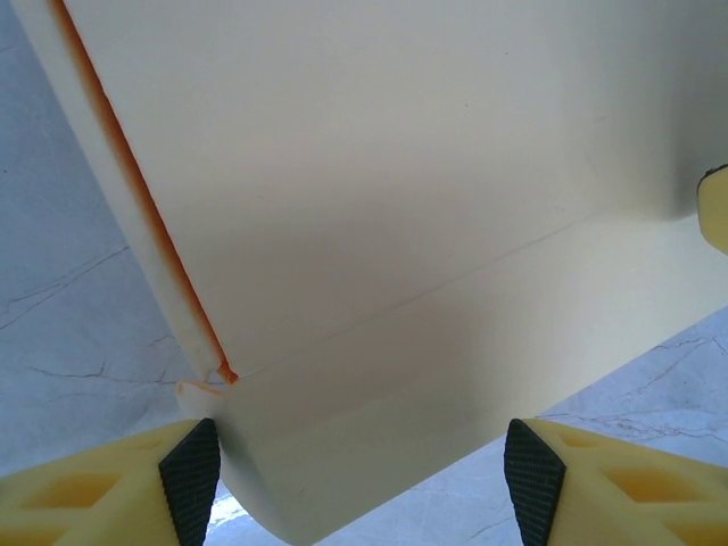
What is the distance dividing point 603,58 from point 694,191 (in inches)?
1.69

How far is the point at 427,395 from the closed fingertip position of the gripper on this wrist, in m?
0.017

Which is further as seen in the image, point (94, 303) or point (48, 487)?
point (94, 303)

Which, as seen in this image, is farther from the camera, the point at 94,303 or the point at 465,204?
the point at 94,303

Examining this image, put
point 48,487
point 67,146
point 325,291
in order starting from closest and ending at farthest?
point 48,487, point 325,291, point 67,146

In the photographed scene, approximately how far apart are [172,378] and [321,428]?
0.168ft

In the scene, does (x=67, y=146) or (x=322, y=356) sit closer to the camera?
(x=322, y=356)

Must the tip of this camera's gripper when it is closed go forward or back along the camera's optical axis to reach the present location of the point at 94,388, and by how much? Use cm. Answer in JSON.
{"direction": "forward", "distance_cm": 2.2}

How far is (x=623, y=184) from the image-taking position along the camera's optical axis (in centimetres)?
10.3

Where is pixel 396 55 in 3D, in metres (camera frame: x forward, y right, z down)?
(0.085, 0.007, -0.042)

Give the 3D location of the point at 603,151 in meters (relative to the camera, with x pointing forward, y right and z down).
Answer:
(0.100, 0.056, -0.028)

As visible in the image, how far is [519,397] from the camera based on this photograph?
0.344ft

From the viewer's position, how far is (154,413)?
4.66 inches

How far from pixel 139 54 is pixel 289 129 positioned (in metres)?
0.028

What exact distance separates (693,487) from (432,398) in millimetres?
47

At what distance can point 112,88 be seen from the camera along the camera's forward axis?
0.243ft

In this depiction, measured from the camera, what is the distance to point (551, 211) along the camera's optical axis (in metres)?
0.099

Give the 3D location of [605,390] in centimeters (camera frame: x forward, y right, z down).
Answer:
(15.5, 8.7, 4.1)

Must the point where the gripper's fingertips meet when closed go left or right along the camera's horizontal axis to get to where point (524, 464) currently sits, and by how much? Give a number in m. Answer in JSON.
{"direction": "right", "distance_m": 0.030}

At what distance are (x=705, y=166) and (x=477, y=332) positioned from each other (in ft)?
0.244

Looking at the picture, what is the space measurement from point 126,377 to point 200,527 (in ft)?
0.162

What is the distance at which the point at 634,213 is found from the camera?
0.106 metres

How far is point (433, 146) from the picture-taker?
0.089 m

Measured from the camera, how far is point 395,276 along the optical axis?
9.1cm

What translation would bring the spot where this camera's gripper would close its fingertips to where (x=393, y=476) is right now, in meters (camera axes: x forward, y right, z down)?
(0.004, 0.007, 0.009)

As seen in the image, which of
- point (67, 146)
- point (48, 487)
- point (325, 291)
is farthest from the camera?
point (67, 146)

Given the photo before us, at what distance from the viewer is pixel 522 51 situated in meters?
0.092
